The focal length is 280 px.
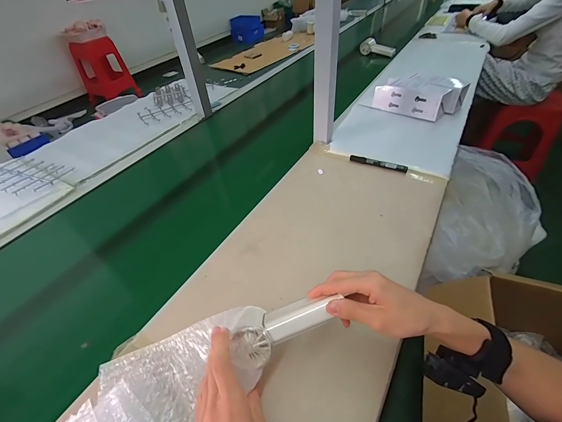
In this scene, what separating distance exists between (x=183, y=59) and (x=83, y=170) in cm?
42.0

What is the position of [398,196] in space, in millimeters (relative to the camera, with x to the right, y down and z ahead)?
(246, -31, 579)

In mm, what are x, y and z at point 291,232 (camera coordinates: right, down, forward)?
(22, 41, 548)

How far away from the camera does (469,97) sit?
826mm

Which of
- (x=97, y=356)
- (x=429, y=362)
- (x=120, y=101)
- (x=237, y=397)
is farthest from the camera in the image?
(x=120, y=101)

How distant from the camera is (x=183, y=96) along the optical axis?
3.420 feet

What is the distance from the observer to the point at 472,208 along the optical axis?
103.3cm

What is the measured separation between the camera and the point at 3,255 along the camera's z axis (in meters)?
0.635

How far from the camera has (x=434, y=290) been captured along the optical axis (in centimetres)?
92.0

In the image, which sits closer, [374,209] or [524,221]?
[374,209]

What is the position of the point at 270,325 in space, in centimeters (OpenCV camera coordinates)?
(-1.2, 13.7, 33.2)

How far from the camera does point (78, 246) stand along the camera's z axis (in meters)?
0.777

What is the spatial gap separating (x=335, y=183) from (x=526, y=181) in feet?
2.327

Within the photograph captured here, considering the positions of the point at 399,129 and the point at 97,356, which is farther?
the point at 399,129

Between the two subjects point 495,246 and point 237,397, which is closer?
point 237,397

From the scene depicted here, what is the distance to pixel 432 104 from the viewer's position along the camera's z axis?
0.748m

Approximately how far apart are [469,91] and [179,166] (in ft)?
2.927

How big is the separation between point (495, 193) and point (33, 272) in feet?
4.606

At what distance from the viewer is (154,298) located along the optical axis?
0.619 meters

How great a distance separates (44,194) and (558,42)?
6.556 feet

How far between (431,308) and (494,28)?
1506 mm

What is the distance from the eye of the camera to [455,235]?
895 mm

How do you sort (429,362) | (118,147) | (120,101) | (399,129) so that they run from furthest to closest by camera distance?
1. (120,101)
2. (118,147)
3. (399,129)
4. (429,362)
